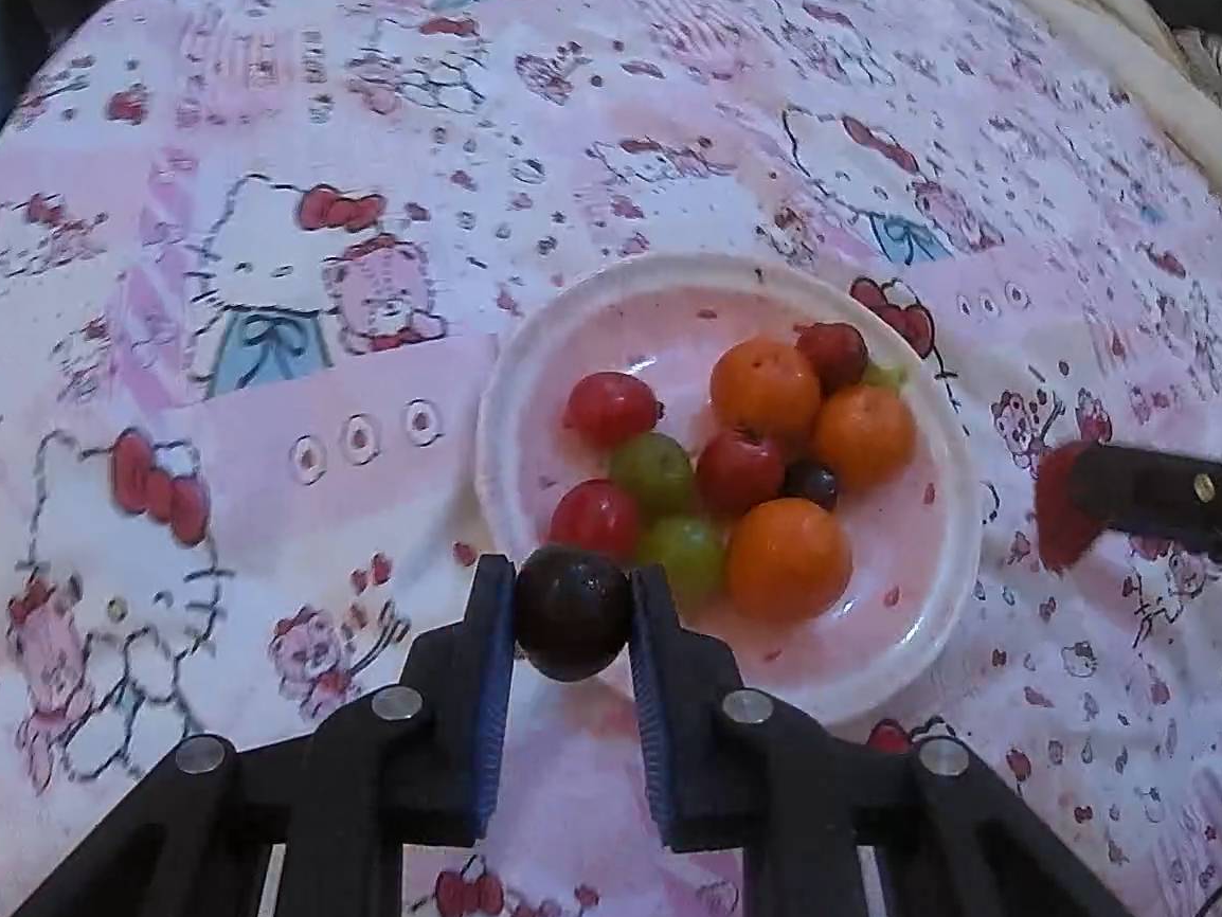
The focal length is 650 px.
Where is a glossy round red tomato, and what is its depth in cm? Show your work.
Location: (596, 518)
Edge pixels: (557, 506), (639, 528)
Span in pixels = √((639 - 557)² + (528 - 506)²) = 85 px
Actual span ≈ 2.7 cm
Depth = focal length · actual span / span in pixels = 650 · 2.7 / 85 = 20.6 cm
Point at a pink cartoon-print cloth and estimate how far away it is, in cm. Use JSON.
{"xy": [167, 493], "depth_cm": 20.1}
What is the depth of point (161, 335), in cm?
22.8
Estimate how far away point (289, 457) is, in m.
0.221
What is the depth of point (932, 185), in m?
0.338
